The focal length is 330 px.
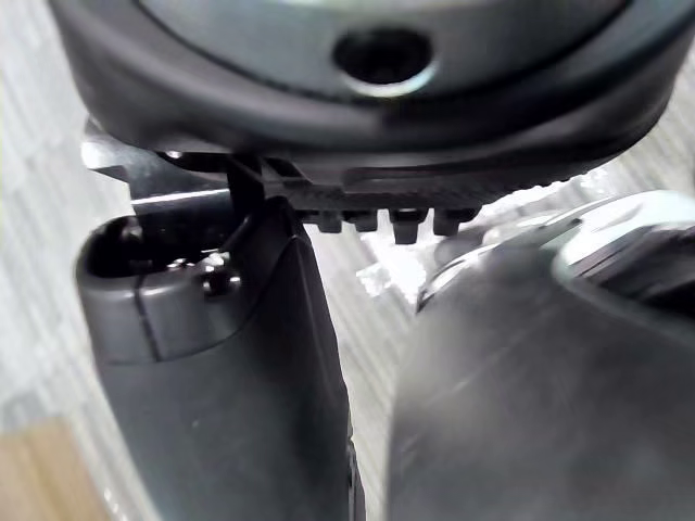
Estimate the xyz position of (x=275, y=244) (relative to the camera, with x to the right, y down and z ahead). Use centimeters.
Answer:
(-1.4, -0.4, 6.0)

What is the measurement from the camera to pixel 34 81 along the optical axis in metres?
0.734

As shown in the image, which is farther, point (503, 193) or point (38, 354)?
point (38, 354)

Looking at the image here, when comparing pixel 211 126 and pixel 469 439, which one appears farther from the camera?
pixel 469 439

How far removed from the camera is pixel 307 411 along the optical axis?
0.064 m

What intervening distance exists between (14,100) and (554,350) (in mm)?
1159

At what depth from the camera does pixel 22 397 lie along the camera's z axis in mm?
865

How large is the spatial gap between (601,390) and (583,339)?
0.079 ft

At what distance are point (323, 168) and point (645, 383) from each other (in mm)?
102

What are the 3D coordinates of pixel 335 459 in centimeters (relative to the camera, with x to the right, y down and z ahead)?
(-0.4, 4.4, 7.6)

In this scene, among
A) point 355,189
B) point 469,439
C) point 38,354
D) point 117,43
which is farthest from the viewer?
point 38,354

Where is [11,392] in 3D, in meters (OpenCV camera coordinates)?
(-0.909, 0.334, 0.849)

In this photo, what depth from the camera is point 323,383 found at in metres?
0.070

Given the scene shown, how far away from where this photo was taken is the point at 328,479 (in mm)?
73

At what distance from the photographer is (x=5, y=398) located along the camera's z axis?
2.729ft

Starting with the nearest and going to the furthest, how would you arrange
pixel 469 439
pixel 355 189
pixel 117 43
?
pixel 117 43 < pixel 355 189 < pixel 469 439

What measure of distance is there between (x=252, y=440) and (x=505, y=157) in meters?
0.065

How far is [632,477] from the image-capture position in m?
0.072

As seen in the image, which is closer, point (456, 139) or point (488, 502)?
point (456, 139)

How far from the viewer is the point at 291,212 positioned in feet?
0.228

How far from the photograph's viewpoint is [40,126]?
0.748 metres

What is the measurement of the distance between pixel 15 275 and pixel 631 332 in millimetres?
1201

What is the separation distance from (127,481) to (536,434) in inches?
45.01
